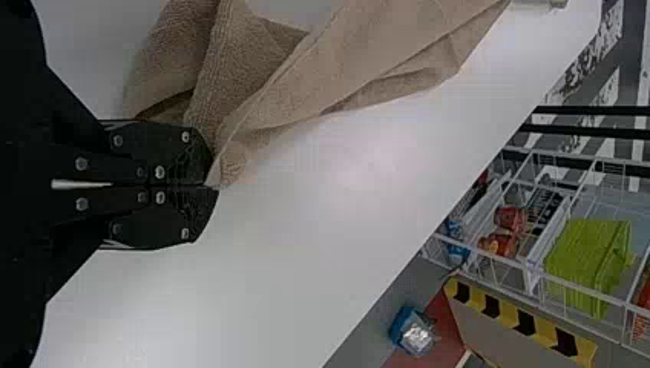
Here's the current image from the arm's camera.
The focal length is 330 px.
> camera to the surface at (571, 350) distance pls
Report lengths in millimeters. No need to be exact.
1633
> I want the one farther from the camera, the surface at (615, 40) or the towel @ (307, 85).
surface at (615, 40)
> In this picture, how far from the camera is the surface at (227, 126) in millimeters? No need to be exact.
247
> Now determine: the surface at (189, 336) or the surface at (367, 216), which is farther from the camera?
surface at (367, 216)
> Quick check: how far is the surface at (523, 178) from the towel @ (307, 85) in millimeters? No need to be exact.
2389
> If I'm looking through this camera, how far away is the surface at (580, 275) in millimeters? No need to be exact.
1191
> What depth would a depth sensor at the camera report for the surface at (523, 178) in millimeters? No need to be exact.
2276
